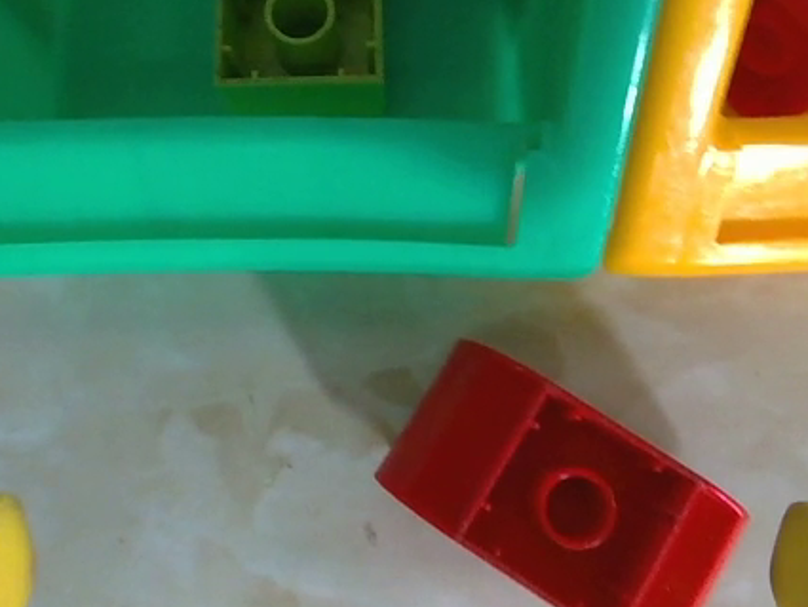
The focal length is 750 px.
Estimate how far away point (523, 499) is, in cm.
12.9
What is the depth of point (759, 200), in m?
0.119
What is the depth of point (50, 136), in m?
0.116
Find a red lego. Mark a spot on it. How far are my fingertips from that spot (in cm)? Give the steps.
Where the fingertips would meet: pixel (402, 538), depth ≈ 9.4 cm
Red lego: pixel (508, 463), depth ≈ 13.0 cm
Forward = object depth − fingertip depth = 13.0 − 9.4 = 3.6 cm
Right of the fingertips ≈ 1.9 cm
Down from the fingertips ≈ 0.0 cm
Distance = √(forward² + right² + down²) = √(3.6² + 1.9² + 0.0²) = 4.1 cm
